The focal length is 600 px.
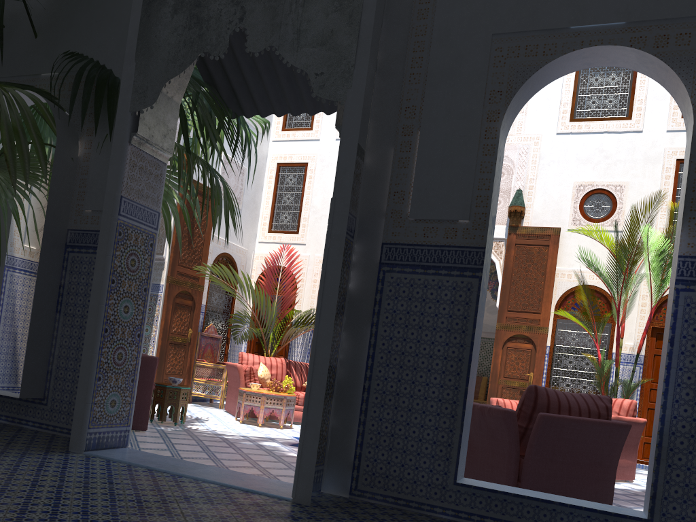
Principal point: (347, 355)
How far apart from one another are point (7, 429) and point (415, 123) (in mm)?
2553

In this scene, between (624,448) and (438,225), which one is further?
(624,448)

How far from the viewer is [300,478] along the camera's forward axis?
2326 mm

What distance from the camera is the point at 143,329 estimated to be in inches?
119

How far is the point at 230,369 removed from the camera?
6.33 m

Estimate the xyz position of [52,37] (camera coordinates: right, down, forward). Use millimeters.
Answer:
(-1682, -1808, 3391)

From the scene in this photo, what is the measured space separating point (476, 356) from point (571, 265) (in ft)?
16.0

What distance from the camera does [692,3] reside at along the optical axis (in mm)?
2193

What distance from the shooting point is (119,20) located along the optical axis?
3215mm

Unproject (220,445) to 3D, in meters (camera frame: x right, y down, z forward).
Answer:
(-0.87, 0.62, 4.08)

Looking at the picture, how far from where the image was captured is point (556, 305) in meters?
6.70

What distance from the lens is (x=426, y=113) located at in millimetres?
2539

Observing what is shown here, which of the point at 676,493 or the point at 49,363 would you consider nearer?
the point at 676,493

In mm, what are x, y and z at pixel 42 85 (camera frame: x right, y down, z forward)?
(-1747, -1542, 3404)

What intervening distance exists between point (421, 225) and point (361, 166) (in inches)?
15.3

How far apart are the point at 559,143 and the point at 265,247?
12.8 ft

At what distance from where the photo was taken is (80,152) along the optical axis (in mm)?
3258

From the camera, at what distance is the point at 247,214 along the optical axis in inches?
312

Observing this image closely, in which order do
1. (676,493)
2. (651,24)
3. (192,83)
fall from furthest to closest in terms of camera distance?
(192,83)
(651,24)
(676,493)

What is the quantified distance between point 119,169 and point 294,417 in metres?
3.85

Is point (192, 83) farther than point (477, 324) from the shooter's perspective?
Yes

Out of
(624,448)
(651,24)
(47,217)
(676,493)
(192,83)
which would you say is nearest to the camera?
(676,493)

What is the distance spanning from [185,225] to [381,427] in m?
4.89
